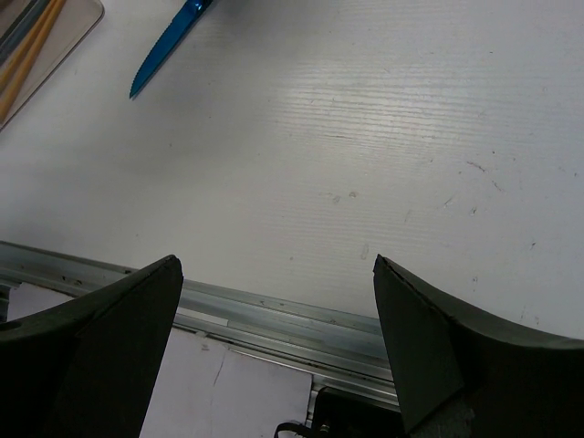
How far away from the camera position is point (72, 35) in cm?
38.4

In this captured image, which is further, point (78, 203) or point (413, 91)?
point (78, 203)

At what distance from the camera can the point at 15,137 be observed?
1.364ft

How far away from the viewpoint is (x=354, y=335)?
0.325 meters

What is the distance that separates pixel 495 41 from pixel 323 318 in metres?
0.271

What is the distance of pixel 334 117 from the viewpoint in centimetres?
31.6

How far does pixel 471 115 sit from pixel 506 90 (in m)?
0.031

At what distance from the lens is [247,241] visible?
0.345 m

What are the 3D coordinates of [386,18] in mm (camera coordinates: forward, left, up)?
(299, -80, 174)

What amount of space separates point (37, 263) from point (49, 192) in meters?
0.087

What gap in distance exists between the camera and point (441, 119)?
0.293 m

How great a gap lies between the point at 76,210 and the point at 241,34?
0.861ft

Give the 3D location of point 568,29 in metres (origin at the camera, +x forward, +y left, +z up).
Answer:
(0.266, -0.207, 0.146)

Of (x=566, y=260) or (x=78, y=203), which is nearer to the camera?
(x=566, y=260)

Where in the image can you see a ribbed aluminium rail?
(274, 315)

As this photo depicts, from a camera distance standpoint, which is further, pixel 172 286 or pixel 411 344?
pixel 172 286

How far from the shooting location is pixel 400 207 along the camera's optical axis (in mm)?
306

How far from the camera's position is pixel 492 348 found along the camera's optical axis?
0.062 m
